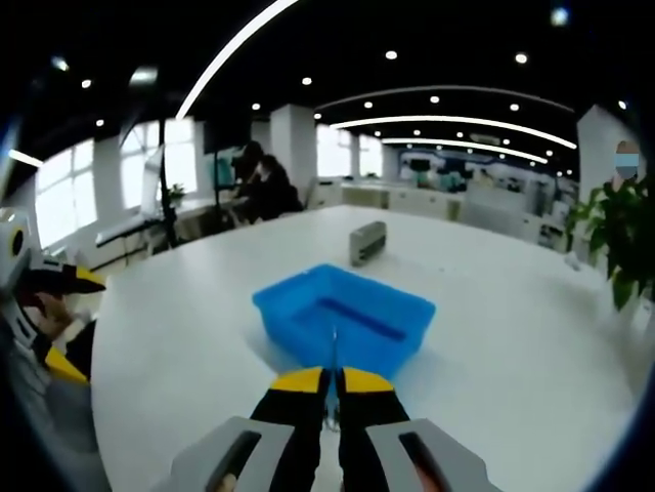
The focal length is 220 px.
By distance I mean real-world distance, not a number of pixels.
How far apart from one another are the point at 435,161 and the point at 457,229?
192.00 inches

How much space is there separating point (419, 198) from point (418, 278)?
2.291 metres

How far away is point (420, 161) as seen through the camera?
14.351 feet

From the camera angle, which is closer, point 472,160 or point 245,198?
point 245,198

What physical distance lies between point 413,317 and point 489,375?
11.8 centimetres

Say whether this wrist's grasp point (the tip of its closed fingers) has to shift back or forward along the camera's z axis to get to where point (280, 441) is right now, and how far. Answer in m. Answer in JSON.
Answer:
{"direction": "back", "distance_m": 0.081}

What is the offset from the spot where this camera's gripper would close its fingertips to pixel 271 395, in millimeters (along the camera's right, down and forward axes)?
(-27, -9, -54)

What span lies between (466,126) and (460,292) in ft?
17.892

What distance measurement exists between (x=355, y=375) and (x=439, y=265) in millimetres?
409

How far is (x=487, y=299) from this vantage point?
297mm

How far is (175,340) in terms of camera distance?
220 millimetres

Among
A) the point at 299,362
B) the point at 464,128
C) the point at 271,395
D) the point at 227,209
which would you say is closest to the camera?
the point at 271,395

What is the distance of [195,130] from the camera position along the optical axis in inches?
123.36

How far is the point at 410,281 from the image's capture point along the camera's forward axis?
0.371 meters

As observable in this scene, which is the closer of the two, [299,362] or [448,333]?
[299,362]

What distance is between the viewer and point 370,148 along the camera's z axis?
507.7cm

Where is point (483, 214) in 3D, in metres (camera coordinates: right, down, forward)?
(1.047, -0.321, 1.185)

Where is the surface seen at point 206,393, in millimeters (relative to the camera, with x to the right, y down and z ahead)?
(-122, 129, 160)

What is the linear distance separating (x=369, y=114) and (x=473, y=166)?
273.1cm

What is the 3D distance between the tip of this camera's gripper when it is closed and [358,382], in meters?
0.041

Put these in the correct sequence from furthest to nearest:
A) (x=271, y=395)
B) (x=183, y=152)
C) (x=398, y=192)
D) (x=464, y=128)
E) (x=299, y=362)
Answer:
(x=464, y=128)
(x=183, y=152)
(x=398, y=192)
(x=299, y=362)
(x=271, y=395)

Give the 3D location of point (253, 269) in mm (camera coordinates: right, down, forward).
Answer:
(-158, 15, 428)

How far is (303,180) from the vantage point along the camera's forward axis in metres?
3.987

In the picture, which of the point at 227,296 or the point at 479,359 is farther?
the point at 227,296

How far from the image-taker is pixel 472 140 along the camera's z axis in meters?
3.728

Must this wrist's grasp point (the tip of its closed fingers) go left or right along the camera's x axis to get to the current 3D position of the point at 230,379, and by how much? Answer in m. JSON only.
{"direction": "left", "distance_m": 0.105}

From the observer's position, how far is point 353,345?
231mm
